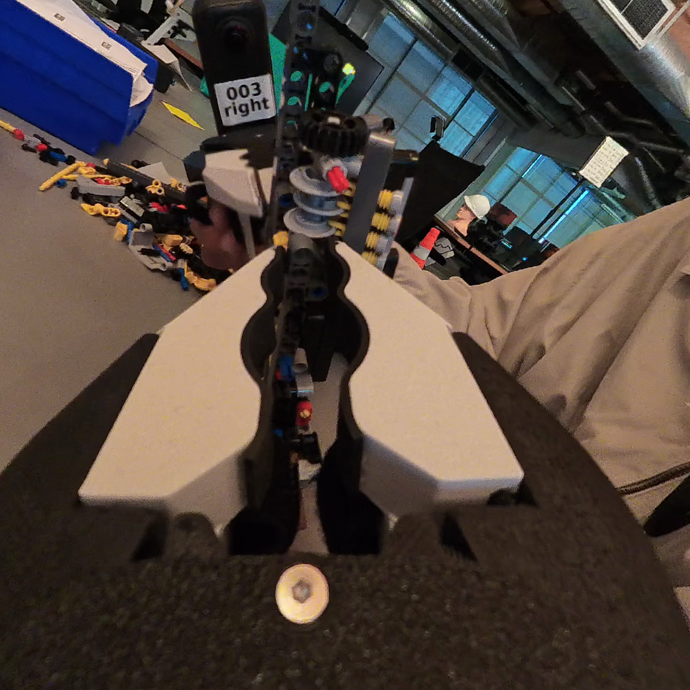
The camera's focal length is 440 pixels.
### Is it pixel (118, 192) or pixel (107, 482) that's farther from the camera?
pixel (118, 192)

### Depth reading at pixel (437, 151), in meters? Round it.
1.47 meters

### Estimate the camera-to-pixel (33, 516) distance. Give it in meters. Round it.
0.06 meters

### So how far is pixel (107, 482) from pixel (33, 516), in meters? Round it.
0.01 meters

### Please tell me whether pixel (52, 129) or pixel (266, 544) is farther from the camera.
pixel (52, 129)

